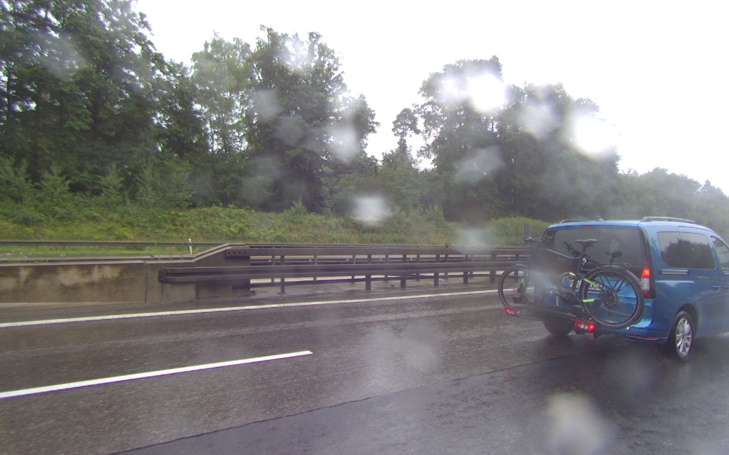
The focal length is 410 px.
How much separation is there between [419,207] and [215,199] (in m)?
23.3

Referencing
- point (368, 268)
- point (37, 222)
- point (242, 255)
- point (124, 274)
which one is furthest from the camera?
point (37, 222)

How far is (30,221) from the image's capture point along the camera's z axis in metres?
28.1

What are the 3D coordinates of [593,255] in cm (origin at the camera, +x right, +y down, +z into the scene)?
(277, 33, 501)

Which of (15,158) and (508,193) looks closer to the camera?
(15,158)

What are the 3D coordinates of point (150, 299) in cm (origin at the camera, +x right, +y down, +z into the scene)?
(-458, 148, 858)

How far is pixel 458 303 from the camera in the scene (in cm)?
578

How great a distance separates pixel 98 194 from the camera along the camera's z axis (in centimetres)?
3157

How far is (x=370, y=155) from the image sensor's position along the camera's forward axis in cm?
4909

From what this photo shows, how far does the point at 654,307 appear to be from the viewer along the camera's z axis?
4.79 m

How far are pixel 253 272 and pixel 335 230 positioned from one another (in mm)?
31579

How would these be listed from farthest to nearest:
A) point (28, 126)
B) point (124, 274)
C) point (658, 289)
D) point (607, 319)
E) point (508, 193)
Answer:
point (508, 193)
point (28, 126)
point (124, 274)
point (658, 289)
point (607, 319)

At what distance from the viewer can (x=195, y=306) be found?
7.86 metres

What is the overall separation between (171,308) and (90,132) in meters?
42.2

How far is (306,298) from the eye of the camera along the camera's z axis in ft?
32.1

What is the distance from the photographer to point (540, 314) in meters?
5.02

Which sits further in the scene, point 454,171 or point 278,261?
point 454,171

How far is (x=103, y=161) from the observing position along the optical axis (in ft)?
128

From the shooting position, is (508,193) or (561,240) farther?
(508,193)

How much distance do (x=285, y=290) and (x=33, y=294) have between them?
204 inches

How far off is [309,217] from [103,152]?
21.2 meters

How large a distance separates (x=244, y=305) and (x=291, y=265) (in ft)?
5.54

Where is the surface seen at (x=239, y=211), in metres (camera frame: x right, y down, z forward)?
(-11.48, -1.38, 37.21)
